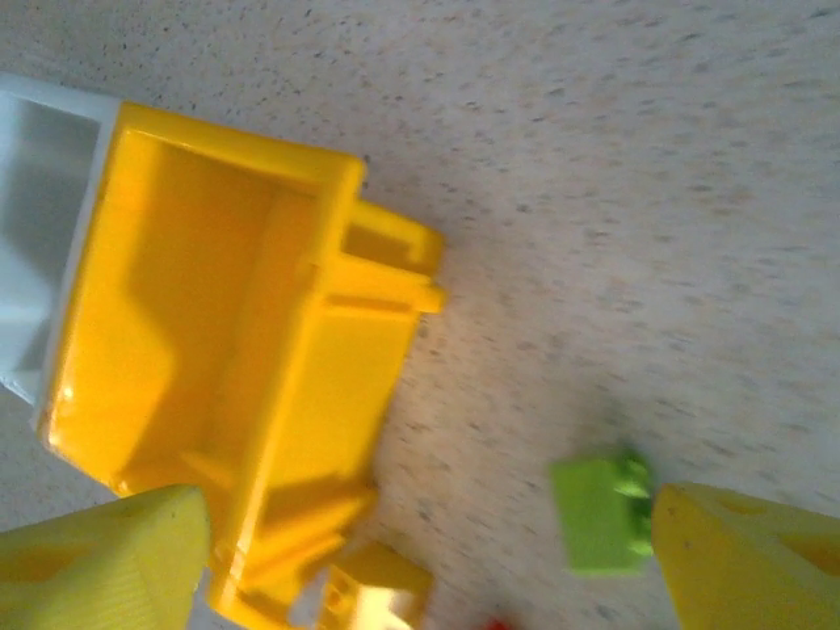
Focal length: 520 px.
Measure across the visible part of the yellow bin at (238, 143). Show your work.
Physical size ≈ 13.3 cm
Edges: (63, 316), (384, 419)
Apparent size = √((384 − 63)² + (419 − 316)²) = 337 px
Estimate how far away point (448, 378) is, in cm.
20.3
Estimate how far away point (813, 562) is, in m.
0.070
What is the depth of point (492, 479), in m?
0.192
